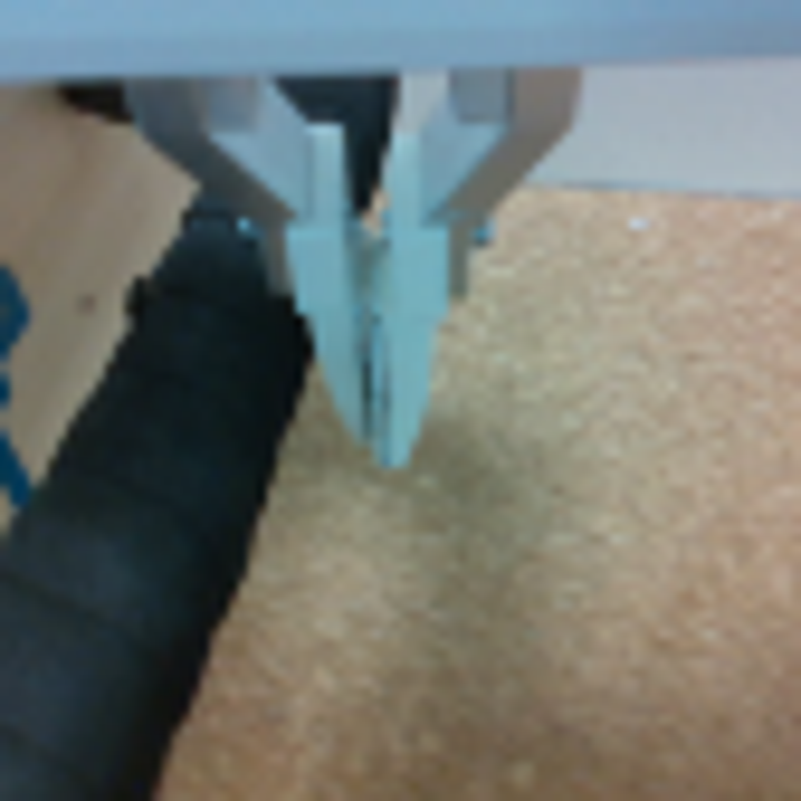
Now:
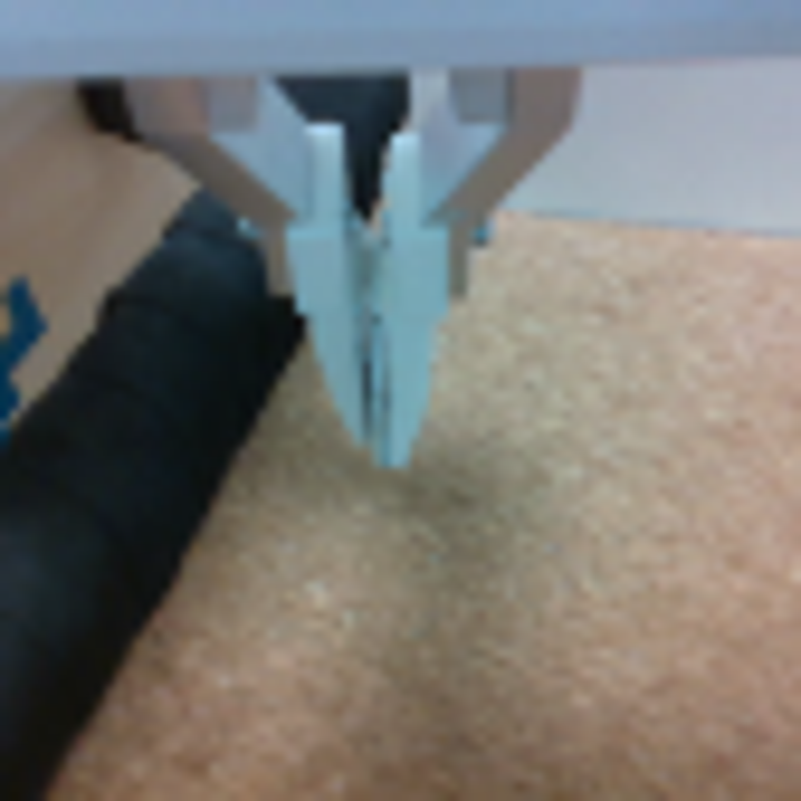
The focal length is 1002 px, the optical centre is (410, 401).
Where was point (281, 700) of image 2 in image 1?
out of view
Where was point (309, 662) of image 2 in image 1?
out of view
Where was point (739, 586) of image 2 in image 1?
[372, 495]
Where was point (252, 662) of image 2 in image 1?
out of view
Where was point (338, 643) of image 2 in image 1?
out of view
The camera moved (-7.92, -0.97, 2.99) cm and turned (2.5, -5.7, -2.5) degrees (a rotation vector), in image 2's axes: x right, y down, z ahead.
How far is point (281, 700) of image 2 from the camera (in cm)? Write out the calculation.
In image 1: out of view, so can't triangulate
Depth by eye ≈ 28.6 cm
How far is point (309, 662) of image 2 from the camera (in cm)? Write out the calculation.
In image 1: out of view, so can't triangulate
Depth by eye ≈ 29.4 cm
